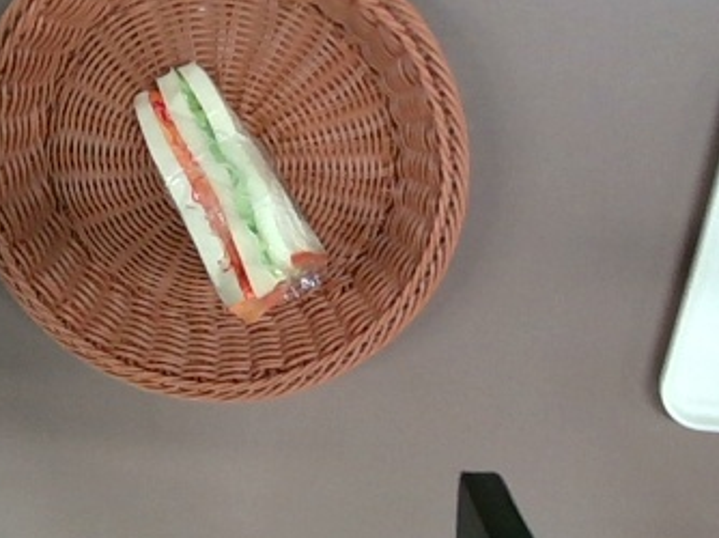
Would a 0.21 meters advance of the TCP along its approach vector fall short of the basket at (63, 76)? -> Yes.
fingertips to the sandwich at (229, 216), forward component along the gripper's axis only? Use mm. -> 279 millimeters.
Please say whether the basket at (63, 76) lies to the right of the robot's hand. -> No.
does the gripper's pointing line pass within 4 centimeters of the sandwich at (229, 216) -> Yes.
